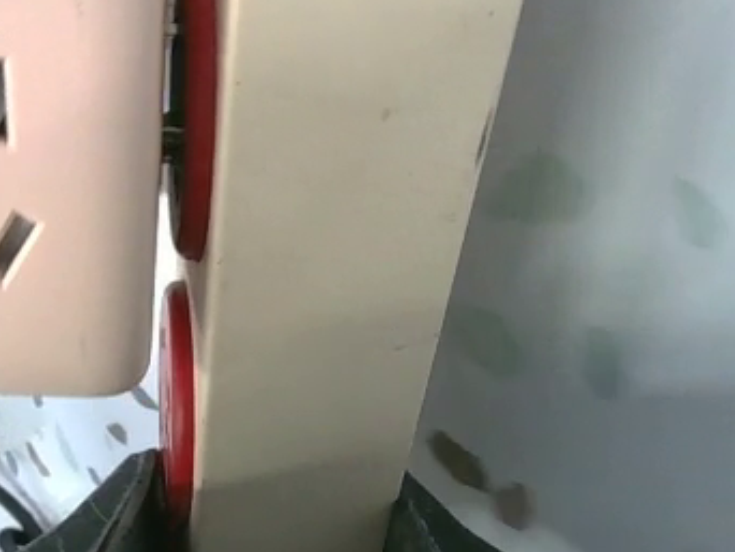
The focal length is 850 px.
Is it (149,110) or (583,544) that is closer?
(149,110)

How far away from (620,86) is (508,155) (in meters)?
0.02

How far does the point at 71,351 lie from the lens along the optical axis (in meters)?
0.09

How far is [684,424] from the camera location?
0.12 meters

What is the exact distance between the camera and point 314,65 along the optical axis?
0.274 ft

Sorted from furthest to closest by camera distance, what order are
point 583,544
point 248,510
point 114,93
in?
1. point 583,544
2. point 248,510
3. point 114,93

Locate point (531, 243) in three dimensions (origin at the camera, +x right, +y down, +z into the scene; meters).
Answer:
(0.024, -0.004, 0.127)

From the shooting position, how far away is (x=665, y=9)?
0.343ft

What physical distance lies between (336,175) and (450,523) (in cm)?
4.9

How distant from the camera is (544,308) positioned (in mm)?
129

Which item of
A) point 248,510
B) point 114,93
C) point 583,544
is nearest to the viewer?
point 114,93

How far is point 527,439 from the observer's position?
139 millimetres

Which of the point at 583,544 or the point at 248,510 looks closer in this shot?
the point at 248,510

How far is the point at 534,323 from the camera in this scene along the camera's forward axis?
0.13 metres

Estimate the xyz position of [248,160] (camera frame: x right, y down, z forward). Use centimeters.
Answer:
(-1.2, -1.2, 8.7)

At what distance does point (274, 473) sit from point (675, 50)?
7.0cm

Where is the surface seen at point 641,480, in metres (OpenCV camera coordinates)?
(0.040, 0.030, 0.126)

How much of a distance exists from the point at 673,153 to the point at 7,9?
77 millimetres

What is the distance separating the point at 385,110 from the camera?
88 mm

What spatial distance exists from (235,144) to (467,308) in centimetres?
6.5

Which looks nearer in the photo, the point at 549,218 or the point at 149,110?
the point at 149,110

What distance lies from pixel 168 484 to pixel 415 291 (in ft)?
0.17

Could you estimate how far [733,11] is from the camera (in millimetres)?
99
